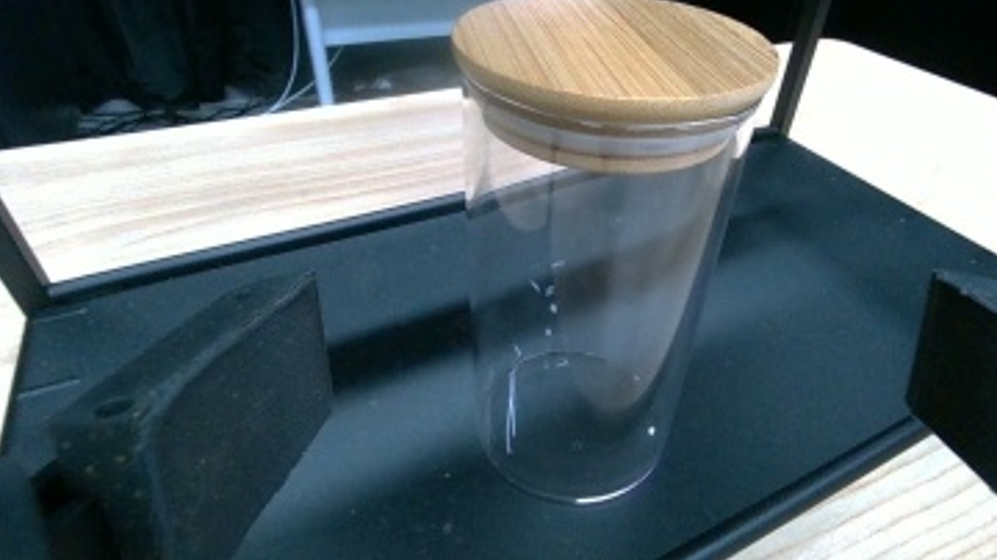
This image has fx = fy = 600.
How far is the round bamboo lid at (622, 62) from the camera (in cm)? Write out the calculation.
Actual size ≈ 6.1 cm
Endpoints: (451, 45), (771, 77)
Apparent size = √((771 − 451)² + (77 − 45)²) = 322 px
Distance from the camera = focal length × actual size / apparent size = 600 × 6.1 / 322 = 11.4 cm
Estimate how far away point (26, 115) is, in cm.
125.2
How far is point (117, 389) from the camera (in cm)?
5.9
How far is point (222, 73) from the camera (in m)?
1.760
